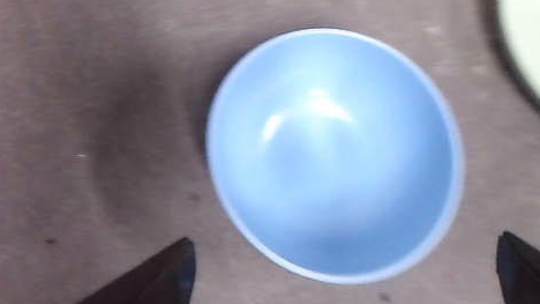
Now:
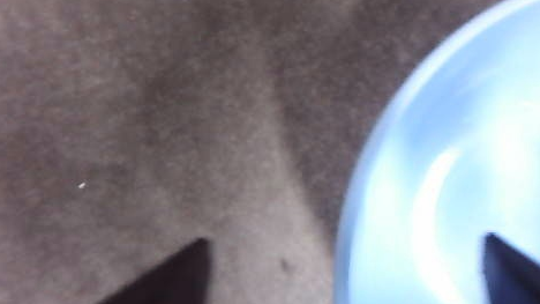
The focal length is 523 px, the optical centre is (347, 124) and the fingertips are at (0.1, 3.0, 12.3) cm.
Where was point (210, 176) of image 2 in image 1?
[150, 149]
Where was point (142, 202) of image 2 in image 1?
[115, 164]
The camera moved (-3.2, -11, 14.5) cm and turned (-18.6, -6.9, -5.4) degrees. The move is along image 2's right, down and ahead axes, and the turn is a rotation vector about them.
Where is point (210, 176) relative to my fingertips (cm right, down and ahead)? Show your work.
In image 1: (150, 149)
Lens distortion: small
Without the rotation = (150, 149) rotated by (18.6, 6.9, 5.4) degrees = (219, -38)
Parallax in y = -38 - 176 = -214 px
Pixels from centre = -38 - 124 = -162 px
Depth = (focal length × move down - pixels from centre × move ahead) / parallax = (523 × (-11) - (-162) × 14.5) / (-214) = (-5753 - (-2349)) / (-214) = -3404 / (-214) = 15.9 cm
Right of the camera = (x - centre x) × depth / focal length = (210 - 347) × 15.9 / 523 = -4.2 cm
Down from the camera = (y - centre y) × depth / focal length = (176 - 124) × 15.9 / 523 = 1.6 cm
Offset = (right, down, depth) - fingertips = (-4.2, 1.6, 15.9) - (0.1, 3.0, 12.3) = (-4.3, -1.4, 3.6) cm
Between the fingers? no
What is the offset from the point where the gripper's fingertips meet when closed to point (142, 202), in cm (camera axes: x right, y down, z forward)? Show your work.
In image 1: (115, 164)
Lens distortion: small
Without the rotation = (115, 164) rotated by (18.6, 6.9, 5.4) degrees = (186, -26)
Parallax in y = -26 - 202 = -228 px
Pixels from centre = -26 - 124 = -150 px
Depth = (focal length × move down - pixels from centre × move ahead) / parallax = (523 × (-11) - (-150) × 14.5) / (-228) = (-5753 - (-2175)) / (-228) = -3578 / (-228) = 15.7 cm
Right of the camera = (x - centre x) × depth / focal length = (142 - 347) × 15.7 / 523 = -6.2 cm
Down from the camera = (y - centre y) × depth / focal length = (202 - 124) × 15.7 / 523 = 2.3 cm
Offset = (right, down, depth) - fingertips = (-6.2, 2.3, 15.7) - (0.1, 3.0, 12.3) = (-6.3, -0.7, 3.4) cm
Between the fingers? no
